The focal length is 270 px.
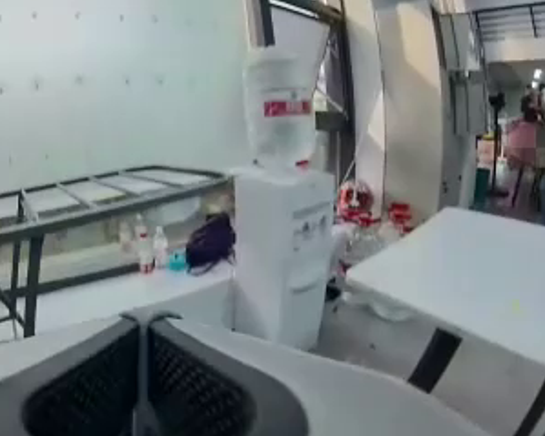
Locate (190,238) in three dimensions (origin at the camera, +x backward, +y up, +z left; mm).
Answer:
(-1390, -109, 409)

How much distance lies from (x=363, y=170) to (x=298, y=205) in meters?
1.462

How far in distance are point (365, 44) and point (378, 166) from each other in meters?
0.905

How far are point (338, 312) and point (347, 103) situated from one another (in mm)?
1507

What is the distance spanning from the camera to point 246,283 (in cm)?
121.2

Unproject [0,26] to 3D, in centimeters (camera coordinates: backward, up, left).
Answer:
(-55.7, 77.3, 98.0)

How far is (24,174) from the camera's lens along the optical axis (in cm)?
78.7

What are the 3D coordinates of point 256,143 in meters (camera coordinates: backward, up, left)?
(-1.052, 0.280, 0.052)

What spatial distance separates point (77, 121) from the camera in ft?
2.956

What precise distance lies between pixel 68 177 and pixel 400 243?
1692mm

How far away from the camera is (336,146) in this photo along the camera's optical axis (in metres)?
2.371

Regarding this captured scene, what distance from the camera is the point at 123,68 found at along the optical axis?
99.2 centimetres

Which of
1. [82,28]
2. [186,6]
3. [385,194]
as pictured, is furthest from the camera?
[385,194]

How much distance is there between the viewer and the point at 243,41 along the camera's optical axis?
145.2 cm

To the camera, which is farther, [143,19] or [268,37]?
[268,37]

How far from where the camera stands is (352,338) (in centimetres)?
150.1

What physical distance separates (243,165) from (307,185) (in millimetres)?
696

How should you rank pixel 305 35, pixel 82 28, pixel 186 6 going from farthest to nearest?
pixel 305 35 > pixel 186 6 > pixel 82 28

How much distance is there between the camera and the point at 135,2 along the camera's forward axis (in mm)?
954

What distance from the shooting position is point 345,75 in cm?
213.8

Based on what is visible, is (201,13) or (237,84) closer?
(201,13)

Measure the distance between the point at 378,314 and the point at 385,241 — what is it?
16.30 inches

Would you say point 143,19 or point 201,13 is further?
point 201,13
